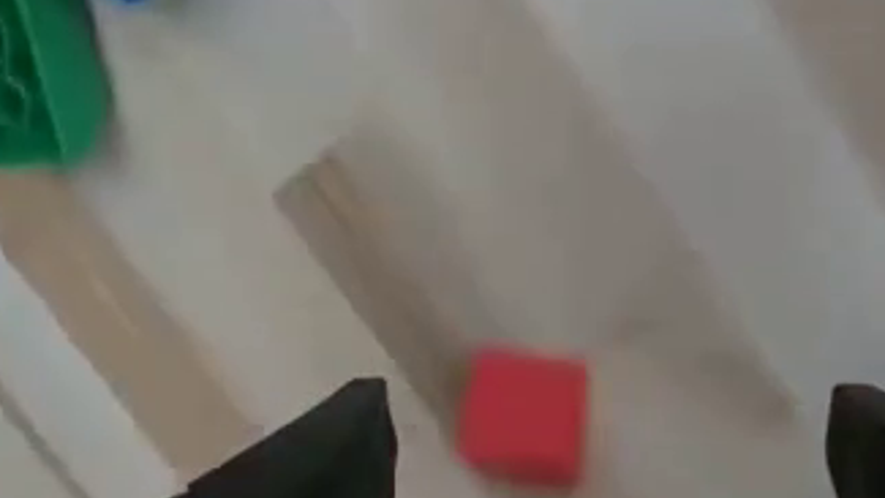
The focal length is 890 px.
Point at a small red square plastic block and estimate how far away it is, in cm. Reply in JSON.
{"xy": [521, 412], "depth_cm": 22.7}
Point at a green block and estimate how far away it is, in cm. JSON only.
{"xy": [9, 17], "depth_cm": 21.4}
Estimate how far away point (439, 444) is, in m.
0.25
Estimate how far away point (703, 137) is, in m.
0.20
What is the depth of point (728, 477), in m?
0.23
